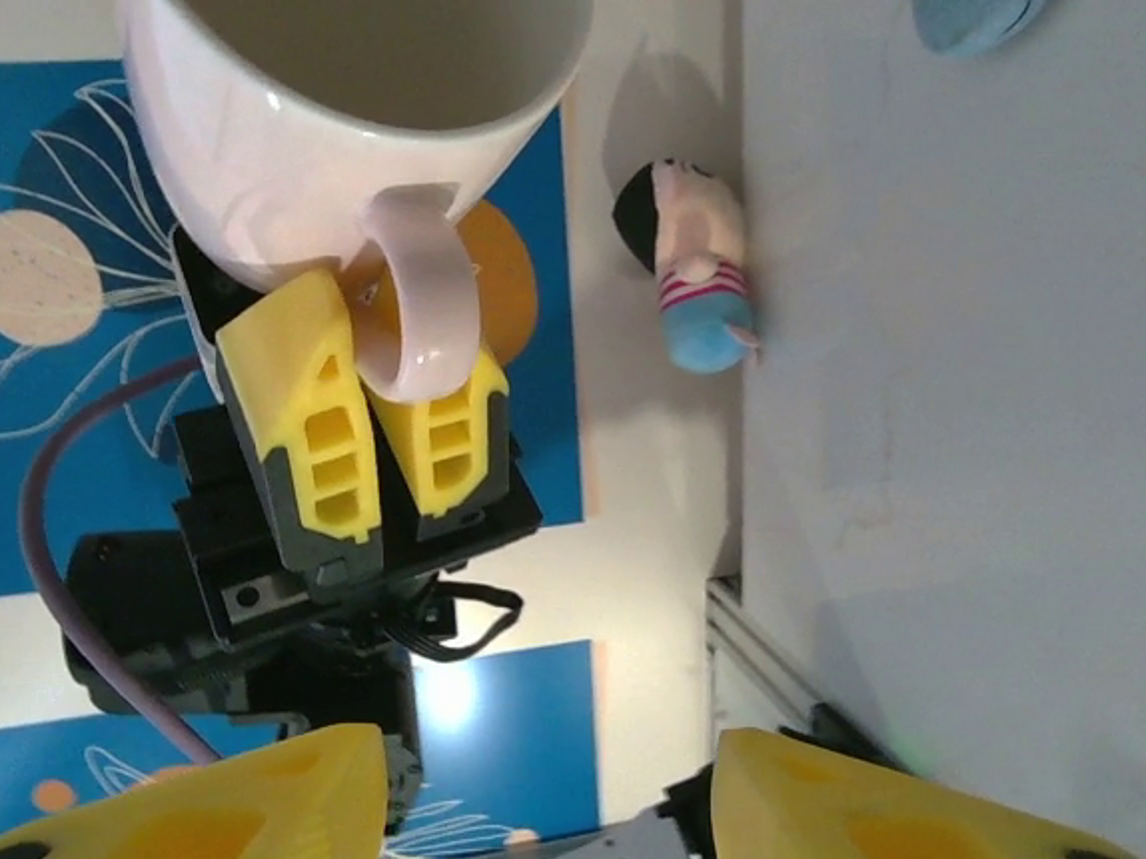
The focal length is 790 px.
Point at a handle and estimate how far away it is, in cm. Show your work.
Position in the image: (420, 368)
Edges: (417, 188), (417, 402)
Size in pixels = 402 − 188 = 214 px
Real size ≈ 3.8 cm
Depth = focal length × real size / size in pixels = 790 × 3.8 / 214 = 14.0 cm
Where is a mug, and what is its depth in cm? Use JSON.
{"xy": [318, 130], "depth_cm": 12.0}
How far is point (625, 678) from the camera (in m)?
0.802
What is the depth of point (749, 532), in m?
0.688
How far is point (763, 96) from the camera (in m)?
0.573
